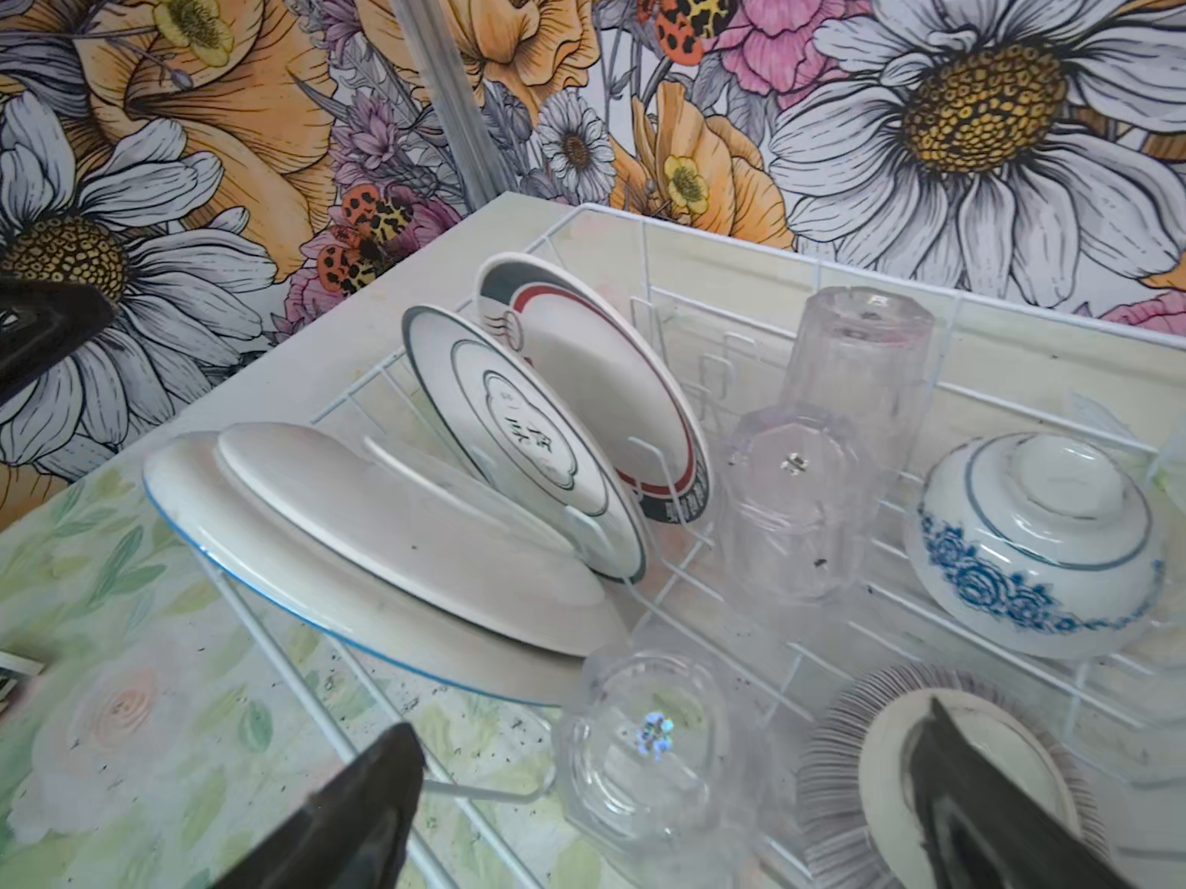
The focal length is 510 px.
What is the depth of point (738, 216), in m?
0.559
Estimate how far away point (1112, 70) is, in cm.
32.0
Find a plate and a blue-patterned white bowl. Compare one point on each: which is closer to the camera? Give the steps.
Plate: at (529, 446), depth ~ 30.1 cm
Blue-patterned white bowl: at (1035, 536), depth ~ 22.3 cm
Comparison: 22.3 < 30.1
Answer: blue-patterned white bowl
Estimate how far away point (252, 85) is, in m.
0.542
